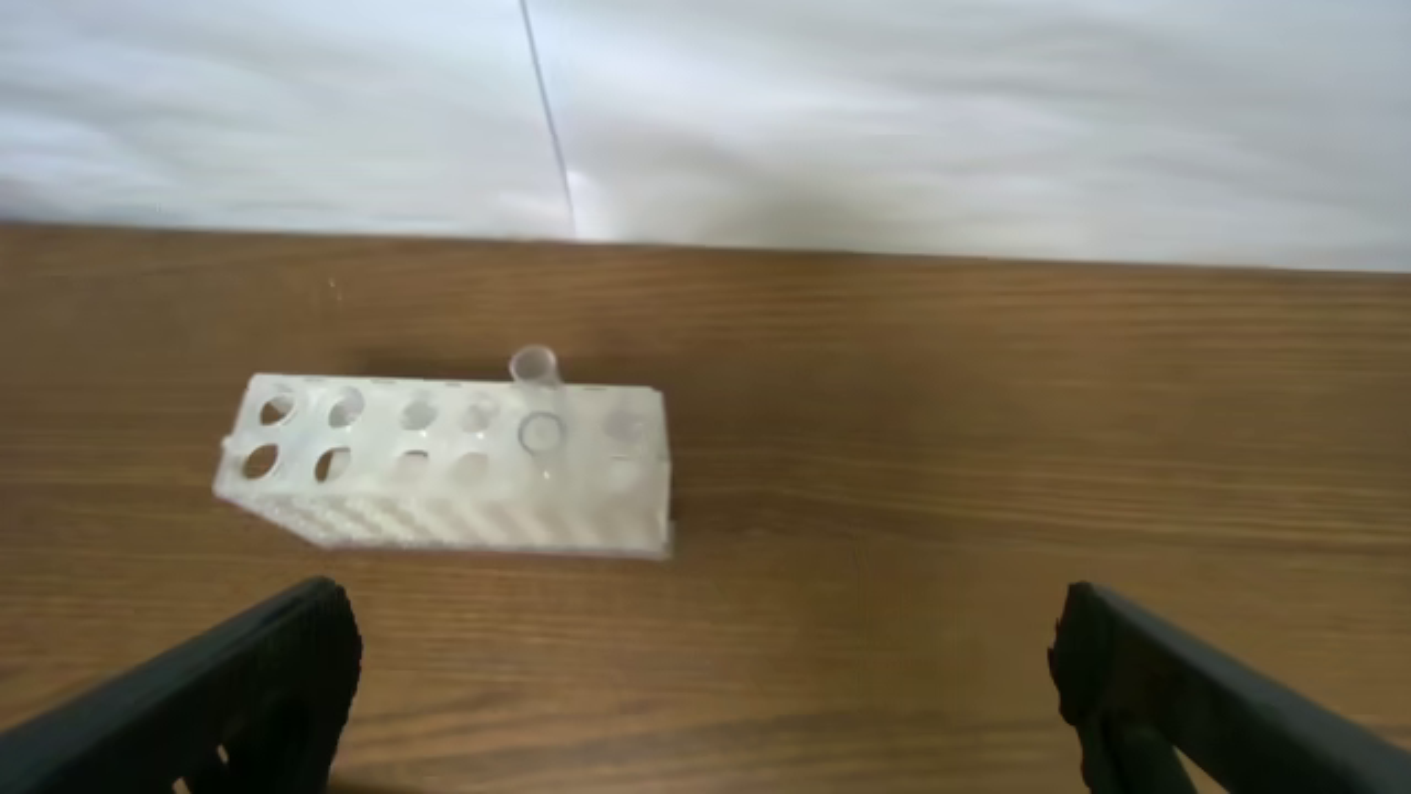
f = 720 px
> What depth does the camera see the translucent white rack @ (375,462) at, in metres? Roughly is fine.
0.29 m.
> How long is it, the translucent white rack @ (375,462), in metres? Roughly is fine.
Roughly 0.18 m.
